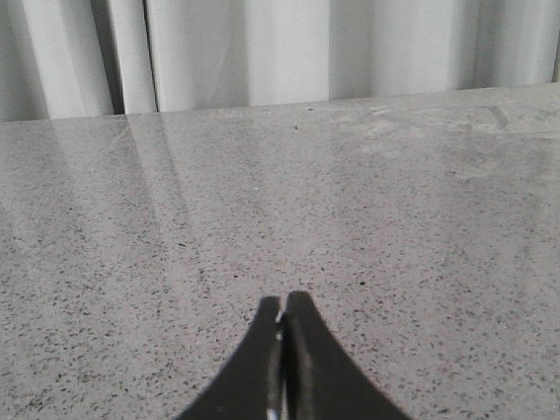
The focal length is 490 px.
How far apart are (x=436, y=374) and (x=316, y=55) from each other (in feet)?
1.61

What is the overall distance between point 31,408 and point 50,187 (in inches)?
10.54

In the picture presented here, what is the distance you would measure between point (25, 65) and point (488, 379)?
68.6cm

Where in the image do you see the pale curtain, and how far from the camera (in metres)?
(268, 37), 0.617 metres

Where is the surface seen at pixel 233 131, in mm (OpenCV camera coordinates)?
(-53, -89, 552)

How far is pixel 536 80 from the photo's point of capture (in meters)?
0.64

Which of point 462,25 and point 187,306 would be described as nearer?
point 187,306

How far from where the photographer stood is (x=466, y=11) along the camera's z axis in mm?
602

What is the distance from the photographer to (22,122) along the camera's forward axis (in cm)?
65.1

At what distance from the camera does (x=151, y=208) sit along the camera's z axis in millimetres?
386

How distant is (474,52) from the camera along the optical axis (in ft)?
2.10

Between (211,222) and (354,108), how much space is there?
0.32 meters

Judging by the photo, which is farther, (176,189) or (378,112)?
(378,112)

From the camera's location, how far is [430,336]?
0.23 meters

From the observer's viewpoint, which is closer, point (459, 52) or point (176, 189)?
point (176, 189)

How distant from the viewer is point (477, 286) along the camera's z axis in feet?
0.87

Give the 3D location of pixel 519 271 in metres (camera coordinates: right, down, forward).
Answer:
(0.134, 0.034, 0.275)

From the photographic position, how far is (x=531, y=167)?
40.1 cm
